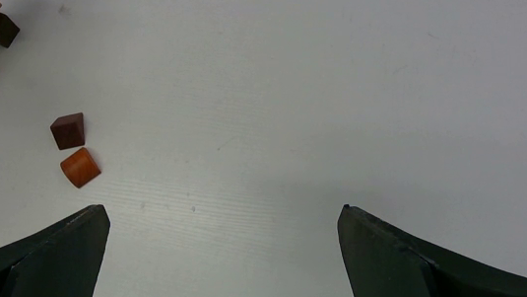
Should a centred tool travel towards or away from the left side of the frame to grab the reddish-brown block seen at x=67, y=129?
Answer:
towards
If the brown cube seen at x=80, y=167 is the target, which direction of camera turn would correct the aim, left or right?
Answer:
left
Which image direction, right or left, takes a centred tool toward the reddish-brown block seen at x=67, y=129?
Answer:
left
